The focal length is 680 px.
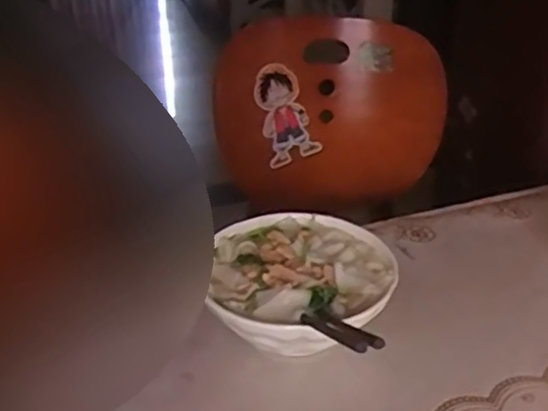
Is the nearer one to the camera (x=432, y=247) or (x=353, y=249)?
(x=353, y=249)

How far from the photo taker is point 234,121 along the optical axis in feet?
3.833

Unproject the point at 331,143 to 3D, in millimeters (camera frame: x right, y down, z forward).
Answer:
(107, -114, 1245)

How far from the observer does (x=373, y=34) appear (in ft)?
3.840

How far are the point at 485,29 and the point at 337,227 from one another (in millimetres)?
766

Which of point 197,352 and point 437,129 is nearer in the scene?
point 197,352

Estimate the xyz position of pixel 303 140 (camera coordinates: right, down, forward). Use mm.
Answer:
(54, -117, 1231)

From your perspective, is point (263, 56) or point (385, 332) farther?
point (263, 56)

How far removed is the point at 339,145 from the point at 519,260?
0.544 metres

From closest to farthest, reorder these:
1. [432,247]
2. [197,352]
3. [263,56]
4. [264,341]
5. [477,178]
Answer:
[264,341], [197,352], [432,247], [263,56], [477,178]

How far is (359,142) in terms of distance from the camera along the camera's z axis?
1246mm

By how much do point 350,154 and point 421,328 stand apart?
2.126 ft

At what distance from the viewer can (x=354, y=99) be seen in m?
1.219

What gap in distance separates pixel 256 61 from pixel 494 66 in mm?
455

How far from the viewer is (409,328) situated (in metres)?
0.640

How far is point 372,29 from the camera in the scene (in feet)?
3.822

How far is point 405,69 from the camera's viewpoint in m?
1.208

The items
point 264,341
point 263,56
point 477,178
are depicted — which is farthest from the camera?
point 477,178

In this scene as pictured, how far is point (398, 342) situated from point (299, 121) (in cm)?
66.1

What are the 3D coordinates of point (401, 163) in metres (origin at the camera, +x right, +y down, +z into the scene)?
(0.239, -0.079, 1.261)

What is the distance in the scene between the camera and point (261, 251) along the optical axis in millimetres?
632

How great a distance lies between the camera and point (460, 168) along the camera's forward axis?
4.154 feet

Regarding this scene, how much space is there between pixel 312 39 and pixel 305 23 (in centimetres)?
3.1
